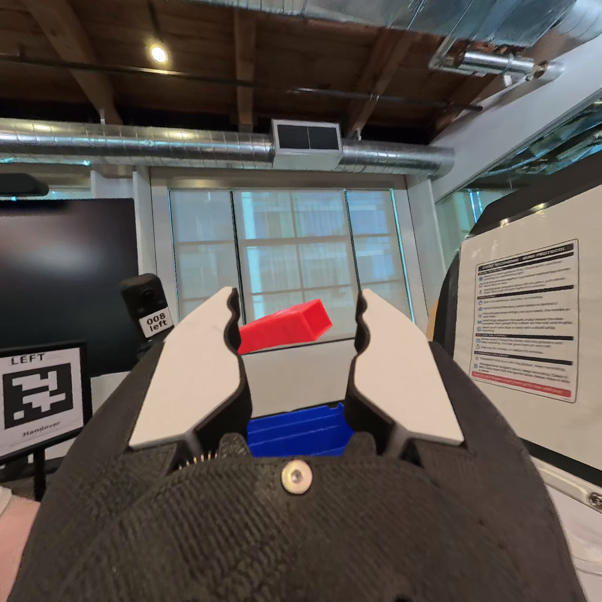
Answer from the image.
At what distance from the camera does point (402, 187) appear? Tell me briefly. Roughly 364 centimetres from the viewpoint.
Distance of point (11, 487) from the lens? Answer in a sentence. Its depth is about 178 centimetres.
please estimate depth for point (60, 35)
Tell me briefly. Looks like 174 centimetres.
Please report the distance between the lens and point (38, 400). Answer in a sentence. The camera is 75 centimetres from point (38, 400).
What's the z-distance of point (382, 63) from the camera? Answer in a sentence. The depth is 222 centimetres.
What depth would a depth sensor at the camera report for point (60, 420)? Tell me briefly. Roughly 79 centimetres.
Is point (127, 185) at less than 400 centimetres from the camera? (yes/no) Yes.
